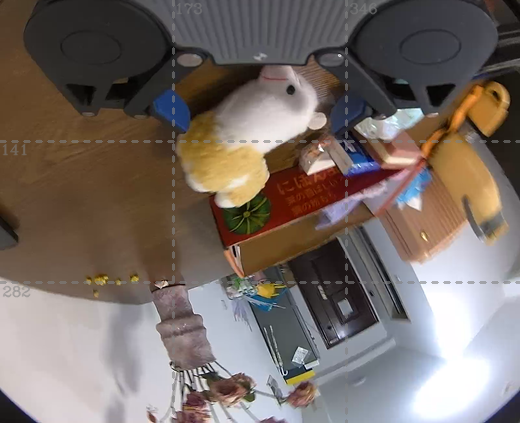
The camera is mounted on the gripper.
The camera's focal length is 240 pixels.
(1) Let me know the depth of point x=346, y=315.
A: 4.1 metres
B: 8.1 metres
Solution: A
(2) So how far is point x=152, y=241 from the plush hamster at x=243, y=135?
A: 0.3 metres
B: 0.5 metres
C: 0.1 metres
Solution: A
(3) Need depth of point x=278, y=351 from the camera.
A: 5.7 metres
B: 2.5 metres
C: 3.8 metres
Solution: B
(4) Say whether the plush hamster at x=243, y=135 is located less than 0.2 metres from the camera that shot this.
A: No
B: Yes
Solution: B
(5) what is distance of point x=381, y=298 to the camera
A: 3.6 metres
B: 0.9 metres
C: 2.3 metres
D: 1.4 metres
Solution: A
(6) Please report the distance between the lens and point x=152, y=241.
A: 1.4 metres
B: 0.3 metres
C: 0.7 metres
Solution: B
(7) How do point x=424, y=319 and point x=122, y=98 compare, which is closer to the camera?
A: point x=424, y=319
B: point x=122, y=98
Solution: B
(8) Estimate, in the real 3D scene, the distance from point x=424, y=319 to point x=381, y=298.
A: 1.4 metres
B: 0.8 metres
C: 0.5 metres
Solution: A
